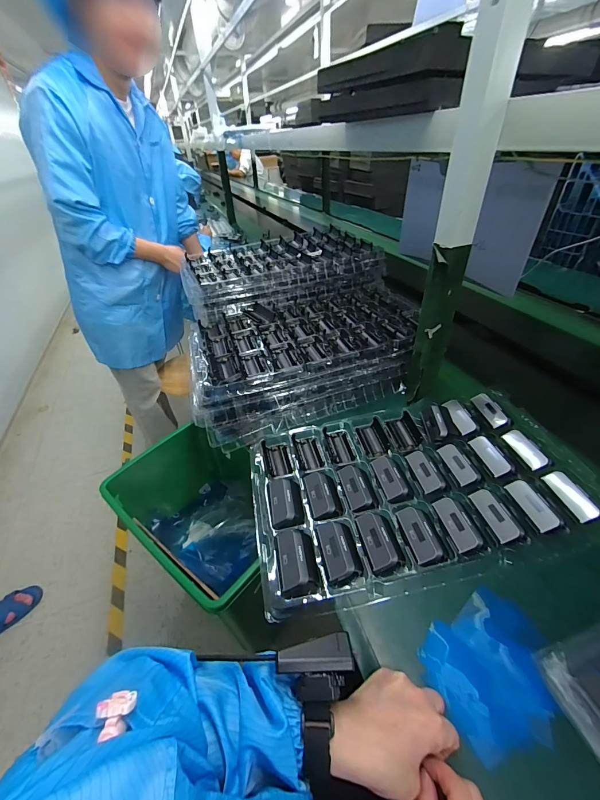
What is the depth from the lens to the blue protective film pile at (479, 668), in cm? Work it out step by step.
Opposite edges: (461, 611), (551, 747)
Actual span parallel to the image plane ≈ 17.6 cm
Span in pixels = sqrt((551 - 461)^2 + (747 - 611)^2) = 163 px
Focal length ≈ 320 px
Distance = focal length * actual span / span in pixels = 320 * 17.6 / 163 = 34.6 cm
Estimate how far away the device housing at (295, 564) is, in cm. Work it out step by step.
Opposite edges: (290, 529), (302, 597)
Actual span parallel to the image plane ≈ 9.0 cm
Span in pixels = sqrt((302 - 290)^2 + (597 - 529)^2) = 69 px
Distance = focal length * actual span / span in pixels = 320 * 9.0 / 69 = 41.7 cm
